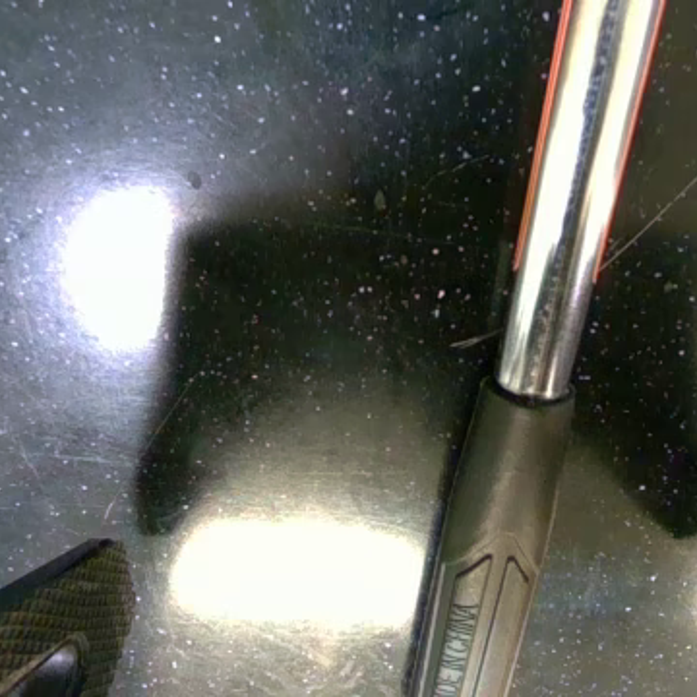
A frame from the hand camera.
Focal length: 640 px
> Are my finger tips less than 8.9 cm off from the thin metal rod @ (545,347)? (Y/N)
Y
